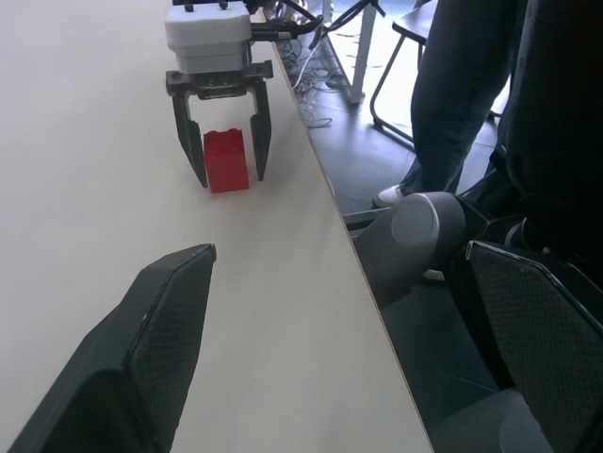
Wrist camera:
Q: Can you estimate how wide the small red studded plastic brick located at 224,148 actually is? Answer in mm. Return JSON.
A: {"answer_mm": 29}
Q: The length of the small red studded plastic brick located at 224,148 is what? Answer in mm. Return JSON.
A: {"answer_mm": 46}
Q: How far from the camera would you say the small red studded plastic brick located at 224,148 is? Answer in mm. Return JSON.
A: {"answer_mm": 282}
